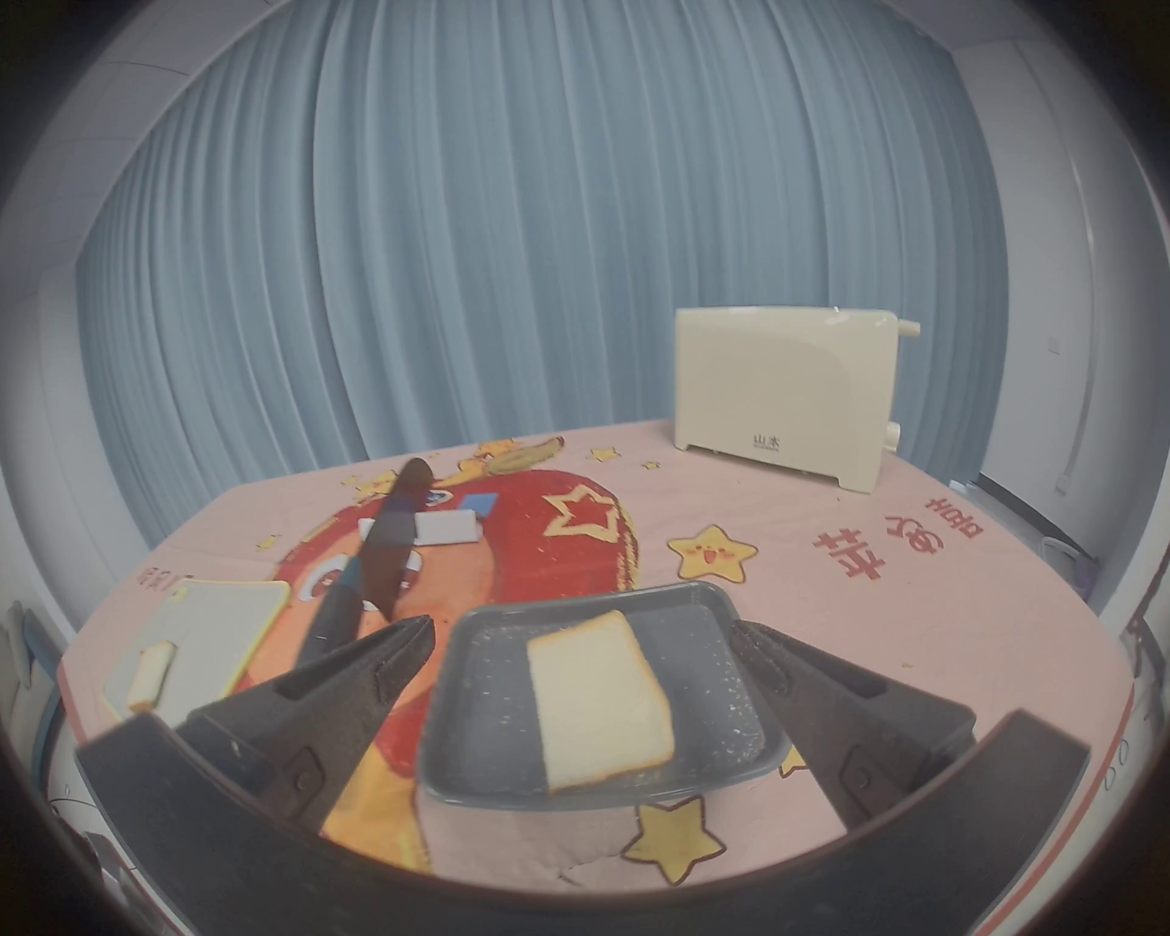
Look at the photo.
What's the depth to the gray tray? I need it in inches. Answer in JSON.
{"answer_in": 4.3}
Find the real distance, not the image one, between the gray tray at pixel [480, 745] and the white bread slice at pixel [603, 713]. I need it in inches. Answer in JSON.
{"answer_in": 2.3}
